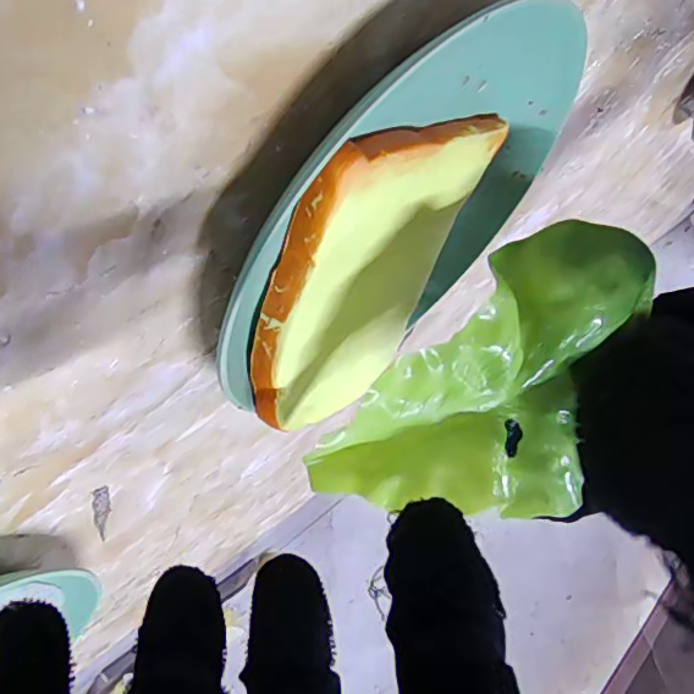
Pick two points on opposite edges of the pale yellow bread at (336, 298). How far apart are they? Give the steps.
Physical size: about 12.7 cm
Opposite edges: (272, 424), (424, 128)
Size in the image = sqrt((424 - 272)^2 + (424 - 128)^2) = 333 px
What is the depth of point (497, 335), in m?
0.252
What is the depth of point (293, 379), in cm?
27.0
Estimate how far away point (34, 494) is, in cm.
24.9
